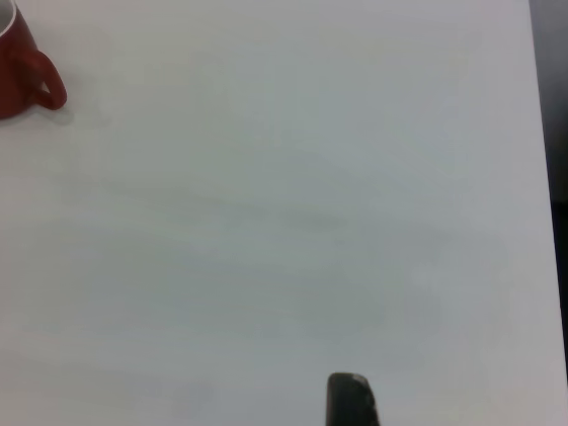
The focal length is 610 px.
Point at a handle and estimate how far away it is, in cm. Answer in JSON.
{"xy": [34, 60], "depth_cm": 52.8}
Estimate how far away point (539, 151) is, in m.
0.599
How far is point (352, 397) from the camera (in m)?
0.112
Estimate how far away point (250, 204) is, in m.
0.554
